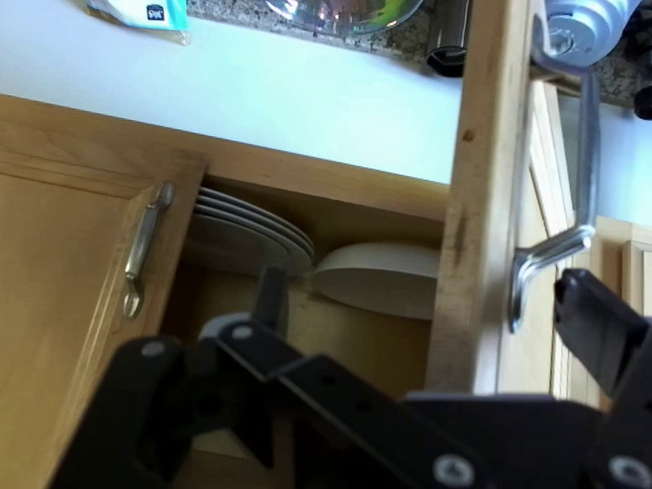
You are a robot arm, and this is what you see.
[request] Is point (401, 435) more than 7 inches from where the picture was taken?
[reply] no
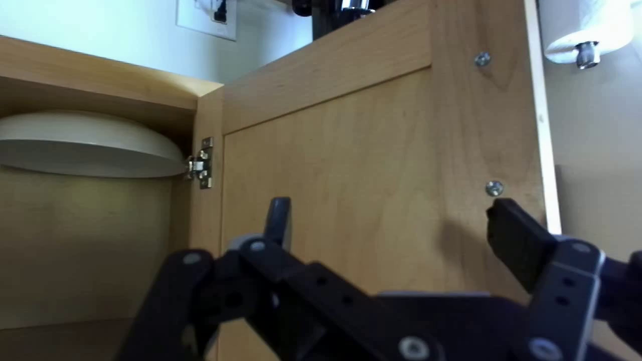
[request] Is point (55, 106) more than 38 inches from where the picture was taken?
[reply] no
